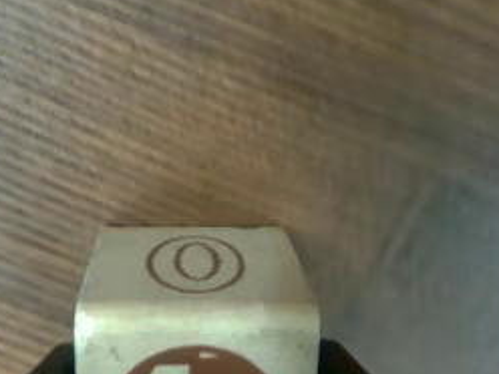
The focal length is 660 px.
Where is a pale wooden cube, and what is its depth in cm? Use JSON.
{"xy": [196, 318], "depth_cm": 8.0}
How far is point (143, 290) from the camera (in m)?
0.085
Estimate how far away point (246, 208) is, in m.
0.109
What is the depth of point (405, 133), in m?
0.107
